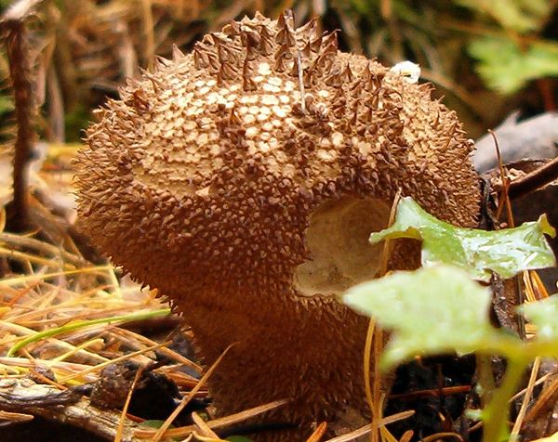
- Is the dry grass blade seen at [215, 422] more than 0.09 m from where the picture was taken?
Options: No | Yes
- Yes
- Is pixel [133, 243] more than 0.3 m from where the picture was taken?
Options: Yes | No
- No
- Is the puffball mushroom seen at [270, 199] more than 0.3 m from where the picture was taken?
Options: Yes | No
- No
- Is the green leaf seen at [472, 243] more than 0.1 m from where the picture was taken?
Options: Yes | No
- Yes
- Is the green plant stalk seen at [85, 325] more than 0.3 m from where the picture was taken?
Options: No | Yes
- No
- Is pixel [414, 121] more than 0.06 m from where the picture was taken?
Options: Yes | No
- Yes
